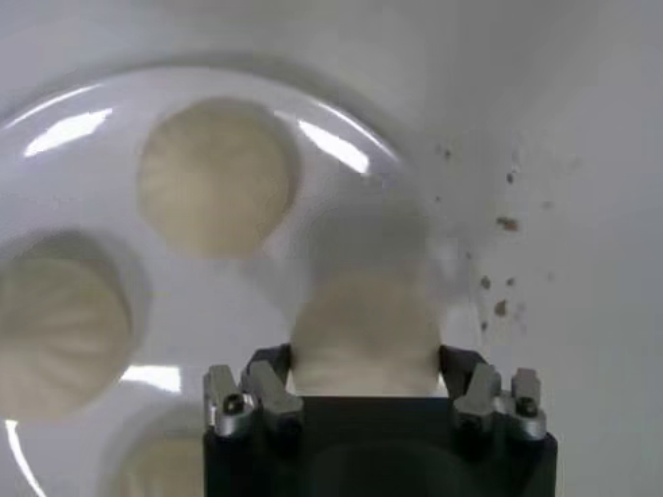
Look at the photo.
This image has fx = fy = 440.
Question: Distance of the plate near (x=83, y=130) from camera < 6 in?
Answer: no

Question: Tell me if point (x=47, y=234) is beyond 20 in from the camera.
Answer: no

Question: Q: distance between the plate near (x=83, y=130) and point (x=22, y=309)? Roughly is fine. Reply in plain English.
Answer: In the real scene, the plate near (x=83, y=130) and point (x=22, y=309) are separated by 4 in, point to point.

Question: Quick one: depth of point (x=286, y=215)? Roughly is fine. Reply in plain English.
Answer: From the viewpoint of this photo, point (x=286, y=215) is 11 in away.

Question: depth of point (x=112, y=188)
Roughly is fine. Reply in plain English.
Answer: The camera sees point (x=112, y=188) at a depth of 10 in.

